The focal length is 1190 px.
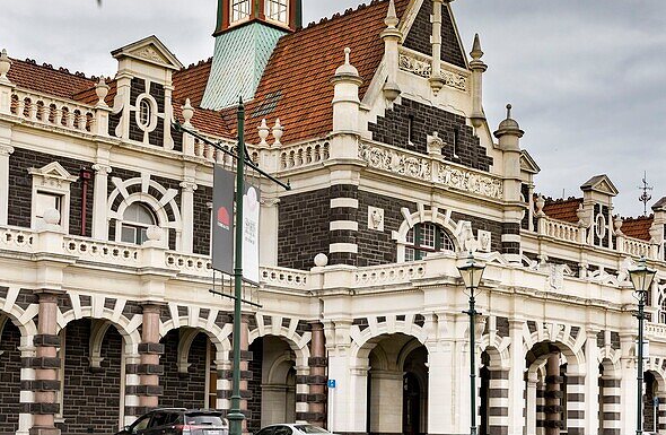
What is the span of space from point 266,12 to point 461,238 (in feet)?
44.9

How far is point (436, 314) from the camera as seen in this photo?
1512 inches

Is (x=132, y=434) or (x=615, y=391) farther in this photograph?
(x=615, y=391)

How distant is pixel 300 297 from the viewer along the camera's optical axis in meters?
40.5

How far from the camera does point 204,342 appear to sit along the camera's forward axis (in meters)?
40.9

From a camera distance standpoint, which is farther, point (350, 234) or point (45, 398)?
point (350, 234)

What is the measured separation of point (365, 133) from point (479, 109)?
22.0 ft

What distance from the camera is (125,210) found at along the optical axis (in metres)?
39.3

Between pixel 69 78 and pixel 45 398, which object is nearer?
pixel 45 398

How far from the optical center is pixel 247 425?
41.7 metres

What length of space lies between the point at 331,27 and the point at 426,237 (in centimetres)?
971

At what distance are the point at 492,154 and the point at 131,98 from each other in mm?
15543

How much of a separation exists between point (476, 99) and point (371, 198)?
24.2 ft

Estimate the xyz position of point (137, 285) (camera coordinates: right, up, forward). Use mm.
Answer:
(-5819, -2011, 35298)

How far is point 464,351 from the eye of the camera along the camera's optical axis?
1498 inches

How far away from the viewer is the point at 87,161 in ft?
125

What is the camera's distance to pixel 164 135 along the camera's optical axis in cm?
4022

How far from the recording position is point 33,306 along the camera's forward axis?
107ft

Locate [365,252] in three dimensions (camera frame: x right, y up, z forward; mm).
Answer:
(1116, -1216, 41664)

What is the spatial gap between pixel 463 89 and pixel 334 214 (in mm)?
9102

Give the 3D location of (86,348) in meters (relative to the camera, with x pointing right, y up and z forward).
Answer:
(-7.73, -4.10, 37.23)
